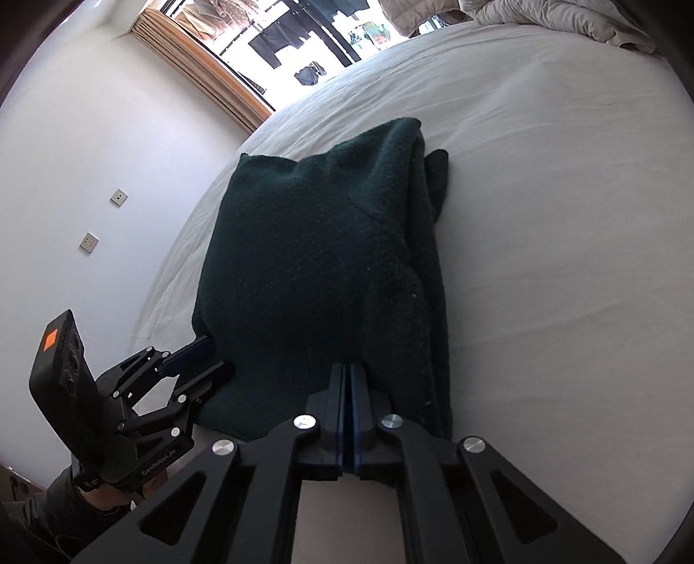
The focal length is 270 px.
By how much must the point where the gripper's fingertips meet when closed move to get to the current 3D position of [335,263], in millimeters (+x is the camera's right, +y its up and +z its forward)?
(-7, 57, 12)

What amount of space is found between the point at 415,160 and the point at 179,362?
0.783ft

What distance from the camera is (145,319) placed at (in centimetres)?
52.5

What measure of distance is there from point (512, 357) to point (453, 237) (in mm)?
78

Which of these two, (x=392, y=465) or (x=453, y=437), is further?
(x=453, y=437)

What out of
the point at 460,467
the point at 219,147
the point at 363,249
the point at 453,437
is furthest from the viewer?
the point at 219,147

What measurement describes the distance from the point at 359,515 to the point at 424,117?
0.350 meters

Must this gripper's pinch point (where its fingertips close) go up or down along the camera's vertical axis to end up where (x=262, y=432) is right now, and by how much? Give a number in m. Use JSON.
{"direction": "down", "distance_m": 0.041}

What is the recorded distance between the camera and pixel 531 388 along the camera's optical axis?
8.4cm

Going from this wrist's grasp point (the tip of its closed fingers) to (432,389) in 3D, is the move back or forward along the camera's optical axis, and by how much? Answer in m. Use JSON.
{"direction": "back", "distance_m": 0.032}

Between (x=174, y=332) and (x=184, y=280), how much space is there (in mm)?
130

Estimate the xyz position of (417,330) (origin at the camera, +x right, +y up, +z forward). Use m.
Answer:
(0.028, -0.011, 0.104)

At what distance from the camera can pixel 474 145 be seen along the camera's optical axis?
171mm

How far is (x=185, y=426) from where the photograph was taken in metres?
0.142

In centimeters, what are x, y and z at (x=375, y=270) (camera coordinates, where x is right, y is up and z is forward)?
(1.3, 1.4, 12.1)

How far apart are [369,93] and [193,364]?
0.545m

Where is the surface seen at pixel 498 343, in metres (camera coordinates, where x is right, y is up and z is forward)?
(0.066, -0.018, 0.101)

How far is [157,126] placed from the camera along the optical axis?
1.231 metres

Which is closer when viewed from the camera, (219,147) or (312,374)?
(312,374)

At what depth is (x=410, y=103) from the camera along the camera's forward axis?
0.283 meters

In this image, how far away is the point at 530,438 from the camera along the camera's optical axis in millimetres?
74

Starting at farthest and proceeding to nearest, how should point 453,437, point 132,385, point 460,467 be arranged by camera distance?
1. point 132,385
2. point 453,437
3. point 460,467

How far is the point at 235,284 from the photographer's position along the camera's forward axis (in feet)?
0.614

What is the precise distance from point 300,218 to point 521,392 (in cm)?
16.4

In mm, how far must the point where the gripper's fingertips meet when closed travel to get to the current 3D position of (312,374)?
23

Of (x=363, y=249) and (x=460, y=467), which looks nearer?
(x=460, y=467)

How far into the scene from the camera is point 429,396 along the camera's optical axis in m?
0.096
